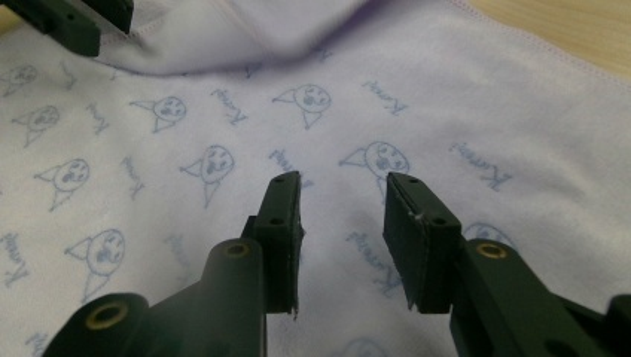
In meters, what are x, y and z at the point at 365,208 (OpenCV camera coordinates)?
(0.020, 0.013, 0.131)

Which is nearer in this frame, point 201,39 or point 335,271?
point 335,271

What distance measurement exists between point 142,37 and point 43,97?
0.219ft

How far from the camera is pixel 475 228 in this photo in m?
0.121

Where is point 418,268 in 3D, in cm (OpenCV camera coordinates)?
(2.4, 2.1, 7.4)

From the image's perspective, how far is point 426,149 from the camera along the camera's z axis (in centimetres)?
14.0

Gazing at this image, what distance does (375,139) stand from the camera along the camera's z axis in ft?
0.481

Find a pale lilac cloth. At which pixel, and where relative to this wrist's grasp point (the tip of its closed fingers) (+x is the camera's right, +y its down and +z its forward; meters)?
[223, 112], offset (-0.056, -0.041, 0.055)

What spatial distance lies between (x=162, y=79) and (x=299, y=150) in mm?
100

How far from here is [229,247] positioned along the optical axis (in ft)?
0.229

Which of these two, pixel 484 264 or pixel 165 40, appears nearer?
pixel 484 264

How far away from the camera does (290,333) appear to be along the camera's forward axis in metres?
0.114

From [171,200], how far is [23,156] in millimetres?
95

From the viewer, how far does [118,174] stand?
153 millimetres

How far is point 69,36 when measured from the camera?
154 millimetres

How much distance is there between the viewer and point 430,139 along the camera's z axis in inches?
5.61

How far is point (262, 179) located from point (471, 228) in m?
0.086
